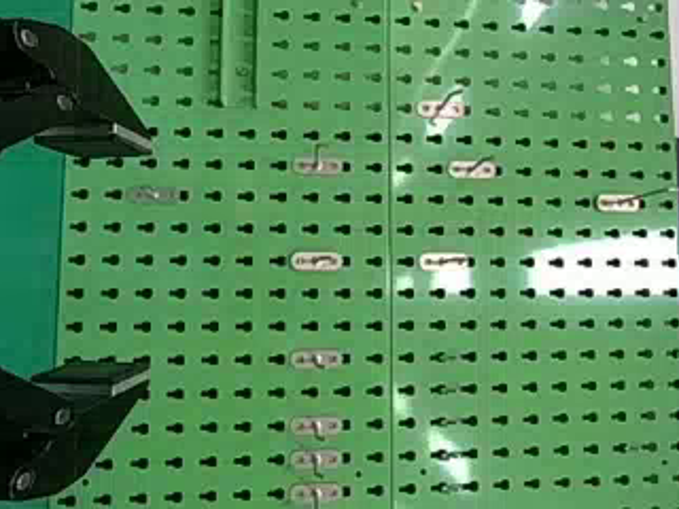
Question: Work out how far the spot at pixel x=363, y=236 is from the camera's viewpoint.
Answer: ~73.7 centimetres

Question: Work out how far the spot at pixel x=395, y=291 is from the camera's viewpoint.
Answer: ~73.3 centimetres

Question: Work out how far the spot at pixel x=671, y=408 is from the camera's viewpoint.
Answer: ~75.2 centimetres

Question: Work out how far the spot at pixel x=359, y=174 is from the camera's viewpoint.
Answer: ~74.5 centimetres

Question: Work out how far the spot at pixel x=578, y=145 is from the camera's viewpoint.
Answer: ~79.8 centimetres

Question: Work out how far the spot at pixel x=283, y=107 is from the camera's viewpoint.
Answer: ~76.3 centimetres

